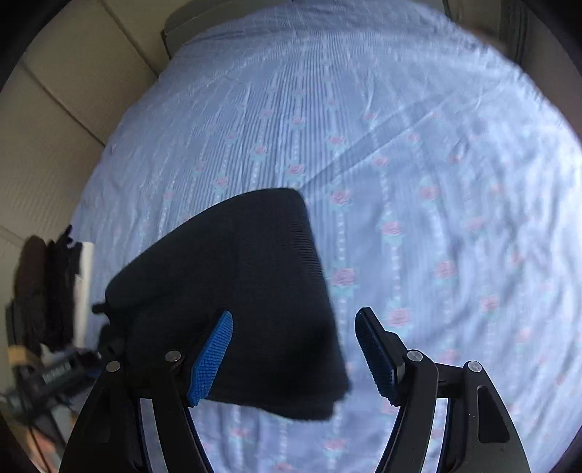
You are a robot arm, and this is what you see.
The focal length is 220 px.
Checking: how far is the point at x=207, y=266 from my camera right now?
0.227 metres.

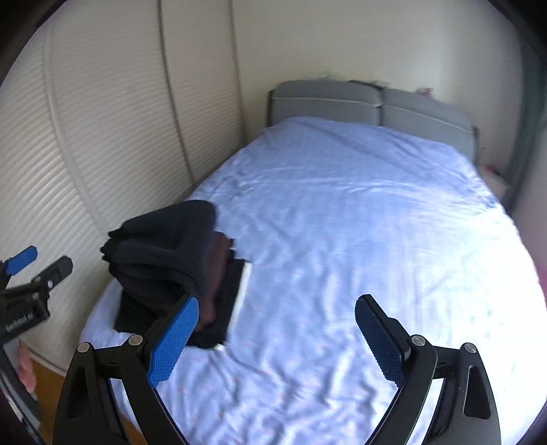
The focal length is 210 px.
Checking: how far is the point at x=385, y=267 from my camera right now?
0.501 metres.

